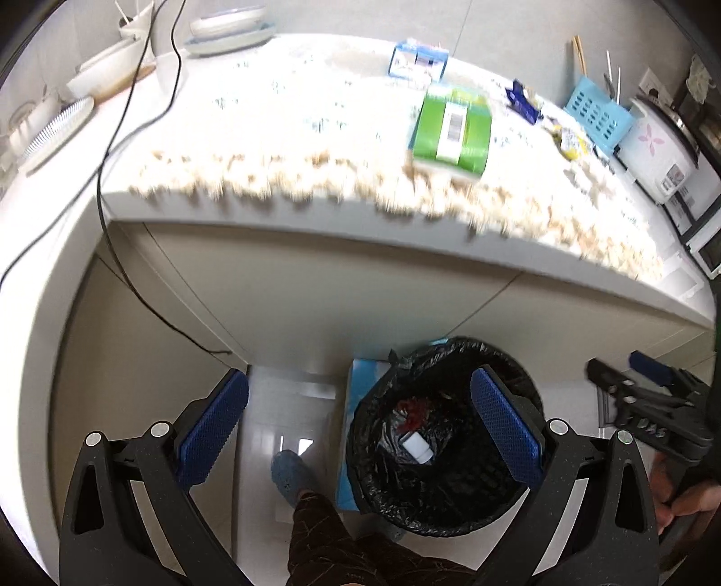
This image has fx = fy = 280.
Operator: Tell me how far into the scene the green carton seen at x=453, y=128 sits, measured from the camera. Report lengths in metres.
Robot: 0.145
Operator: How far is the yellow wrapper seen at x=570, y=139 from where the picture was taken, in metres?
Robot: 0.246
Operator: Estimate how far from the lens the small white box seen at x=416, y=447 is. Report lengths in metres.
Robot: 0.492
